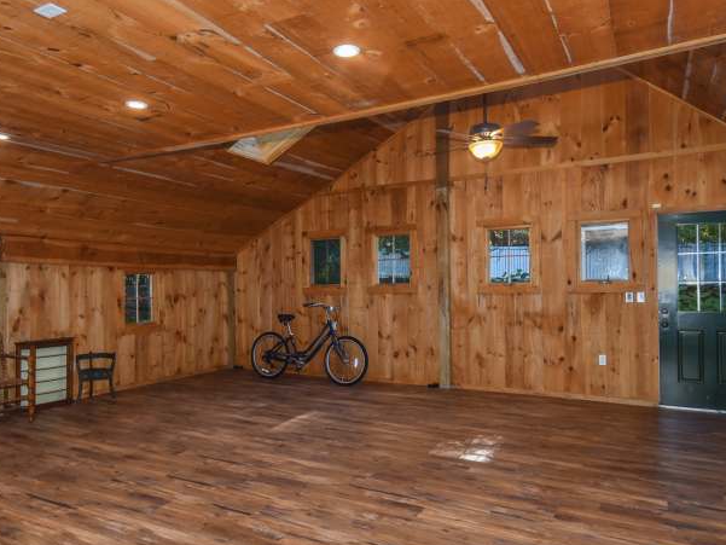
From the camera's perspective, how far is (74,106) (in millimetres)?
3567

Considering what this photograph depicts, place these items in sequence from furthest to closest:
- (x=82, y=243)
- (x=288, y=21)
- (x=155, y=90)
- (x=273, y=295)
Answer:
1. (x=273, y=295)
2. (x=82, y=243)
3. (x=155, y=90)
4. (x=288, y=21)

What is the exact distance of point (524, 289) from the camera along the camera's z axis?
21.7 ft

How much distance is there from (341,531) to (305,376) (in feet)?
16.8

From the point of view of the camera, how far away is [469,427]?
5.11m

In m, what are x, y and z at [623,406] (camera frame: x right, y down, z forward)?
(2.80, 1.45, 5.92)

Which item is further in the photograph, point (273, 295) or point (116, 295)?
point (273, 295)

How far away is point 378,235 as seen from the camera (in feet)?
25.0

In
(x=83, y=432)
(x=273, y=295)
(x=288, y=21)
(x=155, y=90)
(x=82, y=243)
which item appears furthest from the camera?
(x=273, y=295)

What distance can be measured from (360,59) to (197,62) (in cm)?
87

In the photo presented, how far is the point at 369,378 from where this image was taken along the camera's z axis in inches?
299

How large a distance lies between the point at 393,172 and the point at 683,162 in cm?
336

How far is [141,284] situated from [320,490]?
4.96m

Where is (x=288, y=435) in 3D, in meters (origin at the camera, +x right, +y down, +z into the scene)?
(-0.68, 1.47, 4.85)

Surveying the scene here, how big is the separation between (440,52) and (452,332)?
4680mm

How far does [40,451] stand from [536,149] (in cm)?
595

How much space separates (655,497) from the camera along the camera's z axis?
340 cm

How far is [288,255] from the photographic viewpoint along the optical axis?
27.2ft

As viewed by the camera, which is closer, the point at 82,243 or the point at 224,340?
the point at 82,243

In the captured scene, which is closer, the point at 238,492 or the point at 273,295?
the point at 238,492

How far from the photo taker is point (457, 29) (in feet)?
8.56

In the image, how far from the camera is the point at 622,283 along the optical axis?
607 cm

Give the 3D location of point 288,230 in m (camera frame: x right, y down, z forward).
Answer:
(-1.14, -0.63, 8.28)
